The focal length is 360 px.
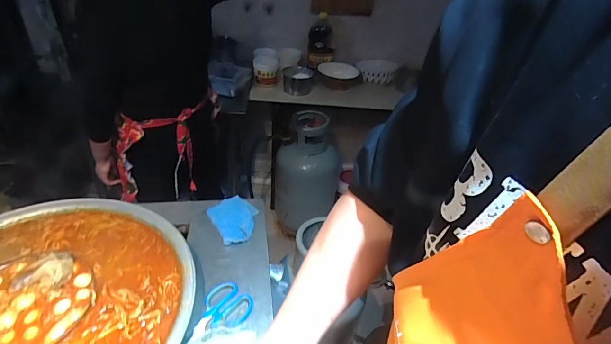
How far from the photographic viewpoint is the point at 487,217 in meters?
0.240

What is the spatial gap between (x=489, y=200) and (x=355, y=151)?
1.917 metres

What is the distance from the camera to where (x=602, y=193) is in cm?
18.2

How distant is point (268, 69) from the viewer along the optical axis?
1760mm

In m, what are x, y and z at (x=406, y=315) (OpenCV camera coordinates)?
(0.083, 0.119, 0.297)

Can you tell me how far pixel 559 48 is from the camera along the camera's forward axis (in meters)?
0.194

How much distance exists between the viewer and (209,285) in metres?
0.783

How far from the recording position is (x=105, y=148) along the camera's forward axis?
1184mm

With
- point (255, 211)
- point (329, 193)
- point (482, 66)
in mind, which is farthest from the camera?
point (329, 193)

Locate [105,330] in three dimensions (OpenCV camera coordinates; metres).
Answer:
(-0.368, 0.291, 0.662)

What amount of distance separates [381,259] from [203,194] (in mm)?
1772

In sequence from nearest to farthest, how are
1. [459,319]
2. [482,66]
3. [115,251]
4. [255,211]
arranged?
[482,66], [459,319], [115,251], [255,211]

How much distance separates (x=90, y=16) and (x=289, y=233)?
4.398ft

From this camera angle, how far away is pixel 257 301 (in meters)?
0.771

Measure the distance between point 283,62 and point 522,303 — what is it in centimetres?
171.5

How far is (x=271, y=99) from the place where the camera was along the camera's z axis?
5.684 ft

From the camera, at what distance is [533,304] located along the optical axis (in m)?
0.218

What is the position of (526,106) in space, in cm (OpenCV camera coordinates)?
(13.1, -3.9, 21.3)

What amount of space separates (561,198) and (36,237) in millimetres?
991

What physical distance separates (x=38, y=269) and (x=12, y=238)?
14.3 cm

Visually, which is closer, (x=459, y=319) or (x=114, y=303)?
(x=459, y=319)

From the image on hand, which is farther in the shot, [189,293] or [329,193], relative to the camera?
[329,193]

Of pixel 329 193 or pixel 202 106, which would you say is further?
pixel 329 193
